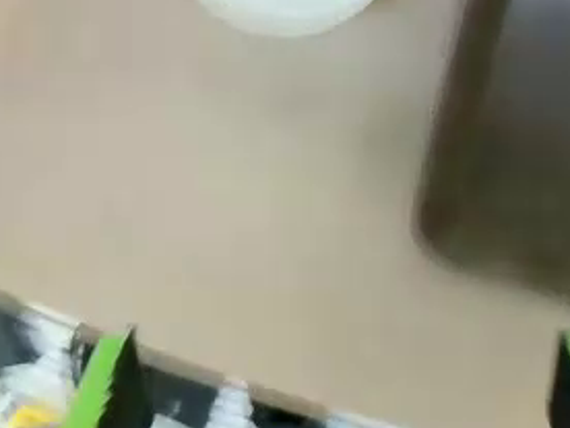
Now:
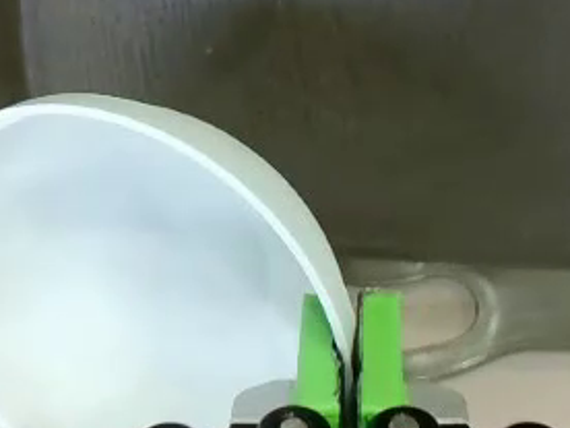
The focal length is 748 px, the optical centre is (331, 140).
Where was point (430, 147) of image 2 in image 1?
out of view
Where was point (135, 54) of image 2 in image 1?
out of view
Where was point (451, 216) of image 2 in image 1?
out of view
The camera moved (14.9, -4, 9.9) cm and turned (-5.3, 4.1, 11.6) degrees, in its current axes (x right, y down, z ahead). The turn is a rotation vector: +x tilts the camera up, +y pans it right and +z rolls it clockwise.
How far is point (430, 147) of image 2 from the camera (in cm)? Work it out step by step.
In image 1: out of view, so can't triangulate
Estimated depth ≈ 25.0 cm
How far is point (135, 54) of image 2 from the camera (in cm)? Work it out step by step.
In image 1: out of view, so can't triangulate
Estimated depth ≈ 24.9 cm
